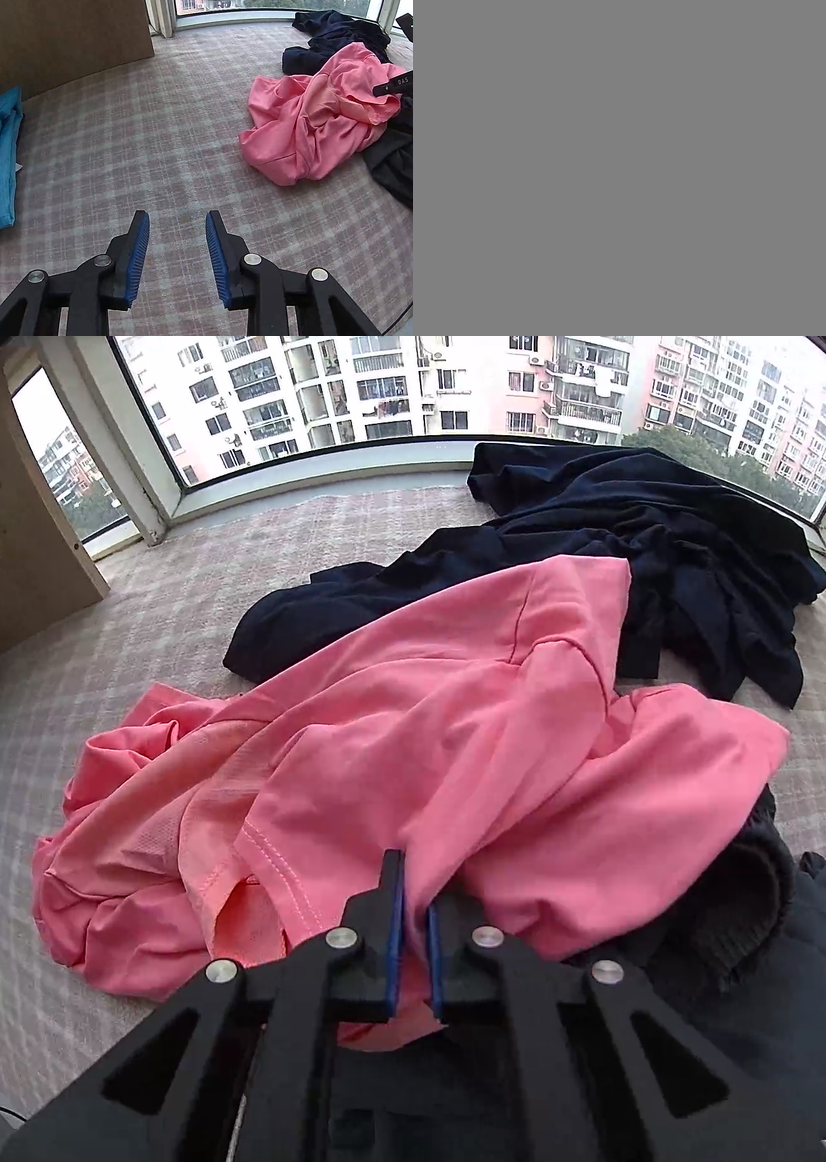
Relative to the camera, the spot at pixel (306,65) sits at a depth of 0.363m.
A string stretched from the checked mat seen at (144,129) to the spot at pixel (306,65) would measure 0.317m.
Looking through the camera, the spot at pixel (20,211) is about 0.239m away.
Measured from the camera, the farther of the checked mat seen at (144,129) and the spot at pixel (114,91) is the spot at pixel (114,91).
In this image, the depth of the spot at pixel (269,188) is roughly 0.265m.
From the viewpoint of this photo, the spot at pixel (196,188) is 0.265m away.
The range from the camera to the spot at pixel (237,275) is 0.076m.
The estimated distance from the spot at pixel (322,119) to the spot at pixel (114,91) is 0.342m.
